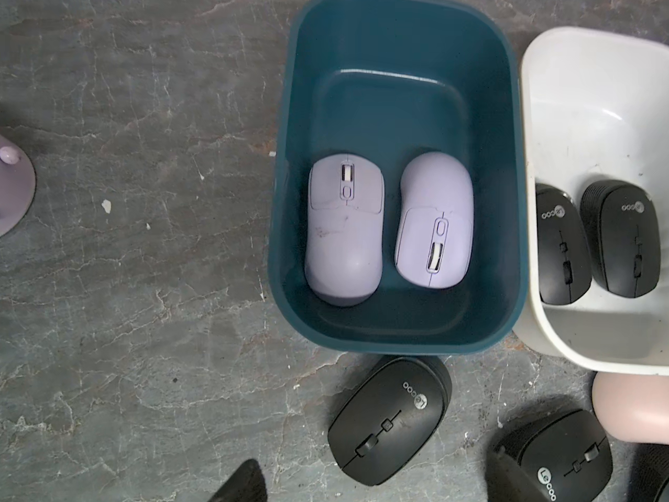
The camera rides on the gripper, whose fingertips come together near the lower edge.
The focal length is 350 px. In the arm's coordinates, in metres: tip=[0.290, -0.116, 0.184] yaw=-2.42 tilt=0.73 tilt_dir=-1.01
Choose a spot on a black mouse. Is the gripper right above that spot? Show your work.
Black mouse: at (390, 421)
Where the gripper would land: (348, 424)
Offset right in the picture ~ 0.027 m
Offset up in the picture ~ 0.002 m
Picture right, in the arm's axes = (cos(yaw), sin(yaw)) = (cos(-2.42), sin(-2.42)) = (-0.751, -0.661)
Picture up, in the arm's axes = (-sin(yaw), cos(yaw)) = (0.661, -0.751)
Move = offset right * picture right + offset up * picture up = 0.027 * (-0.751, -0.661) + 0.002 * (0.661, -0.751) = (-0.019, -0.019) m
Target = tip + move = (0.290, -0.116) + (-0.019, -0.019) = (0.271, -0.135) m
Distance to move = sqrt((-0.019)**2 + (-0.019)**2) = 0.027 m
Lined up (within 0.02 m)? 0.027 >= 0.02, so no
